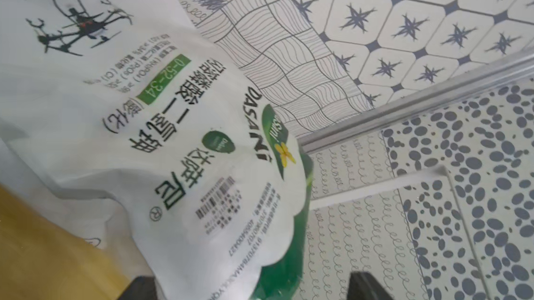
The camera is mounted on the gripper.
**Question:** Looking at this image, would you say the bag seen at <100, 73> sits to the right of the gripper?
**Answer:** Nope.

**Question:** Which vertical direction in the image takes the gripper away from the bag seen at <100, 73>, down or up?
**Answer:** down

